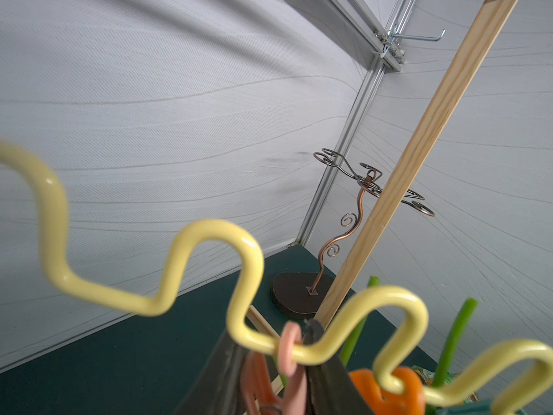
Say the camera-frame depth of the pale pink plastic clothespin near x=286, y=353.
6.8cm

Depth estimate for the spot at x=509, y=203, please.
48.7cm

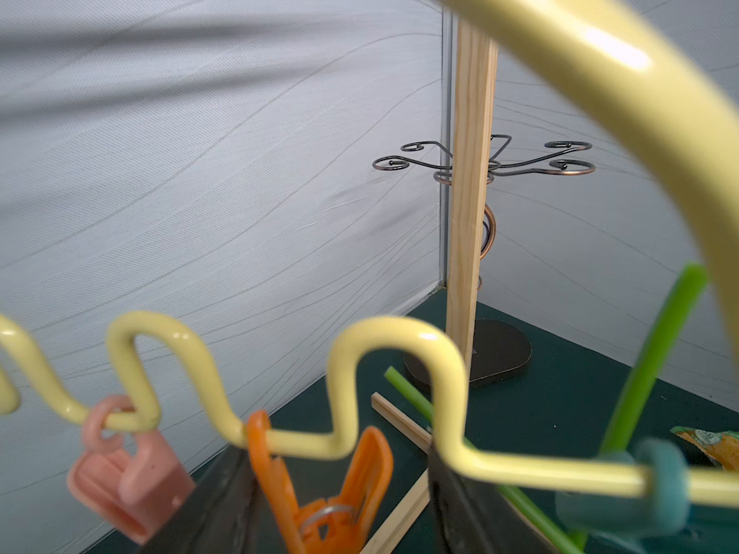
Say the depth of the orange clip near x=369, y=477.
9.3cm

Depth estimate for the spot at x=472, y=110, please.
22.2cm

